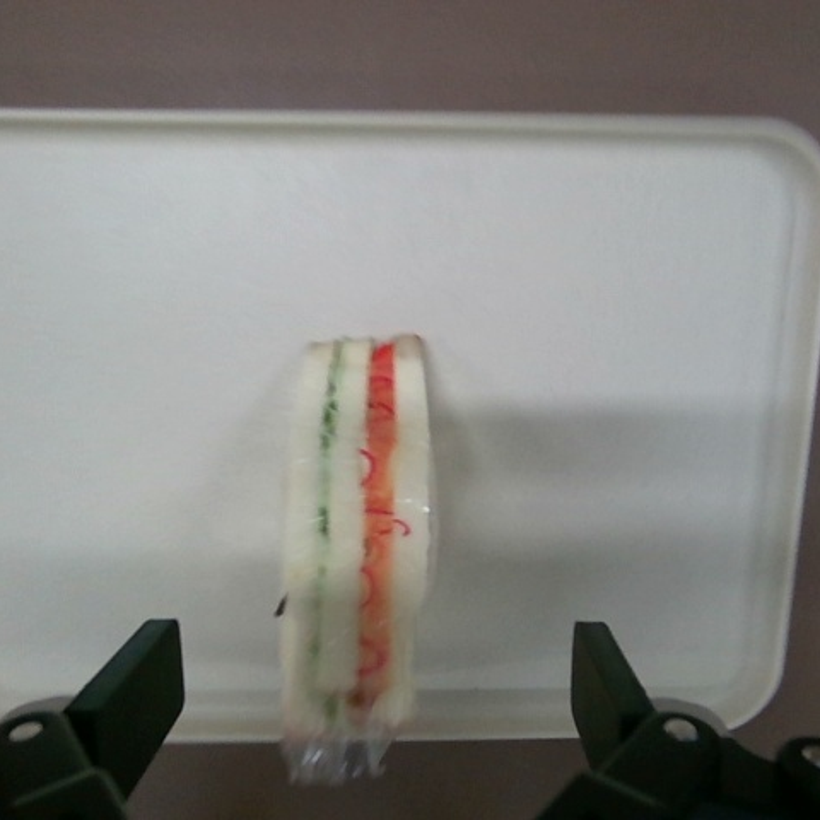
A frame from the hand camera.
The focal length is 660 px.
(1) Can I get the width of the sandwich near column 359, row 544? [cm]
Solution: Approximately 4.8 centimetres
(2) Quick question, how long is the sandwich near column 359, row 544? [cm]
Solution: Approximately 16.0 centimetres
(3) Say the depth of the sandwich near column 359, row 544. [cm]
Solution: Approximately 21.9 centimetres
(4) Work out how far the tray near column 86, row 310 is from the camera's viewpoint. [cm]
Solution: Approximately 27.0 centimetres
